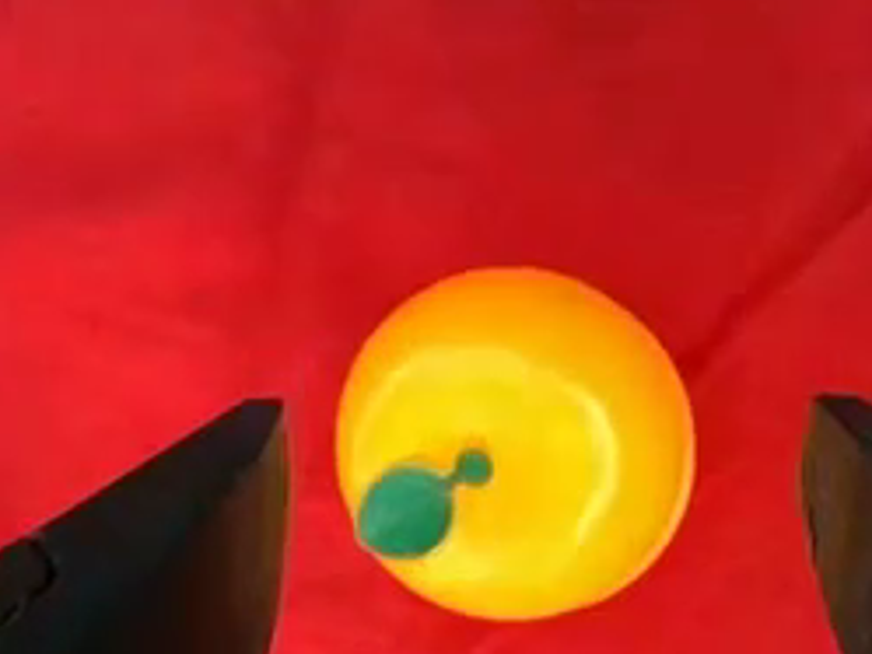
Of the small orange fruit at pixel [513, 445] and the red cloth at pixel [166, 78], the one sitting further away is the red cloth.
